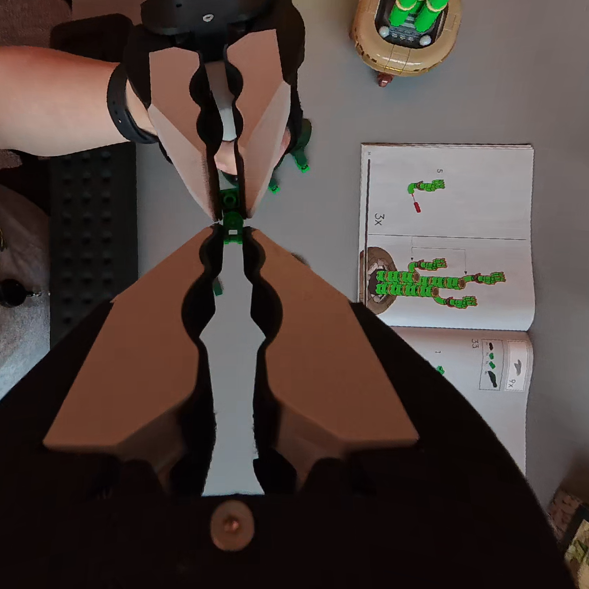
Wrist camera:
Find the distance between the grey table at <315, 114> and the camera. 40.9 centimeters
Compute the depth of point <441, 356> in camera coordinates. 43.3 centimeters
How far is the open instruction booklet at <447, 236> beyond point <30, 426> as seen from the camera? 36.8 centimeters
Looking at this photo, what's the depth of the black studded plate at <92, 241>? 37.5 centimeters
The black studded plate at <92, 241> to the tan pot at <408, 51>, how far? 36.7 centimeters
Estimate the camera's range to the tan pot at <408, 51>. 36.0 centimeters
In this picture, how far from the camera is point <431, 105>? 42.0 centimeters
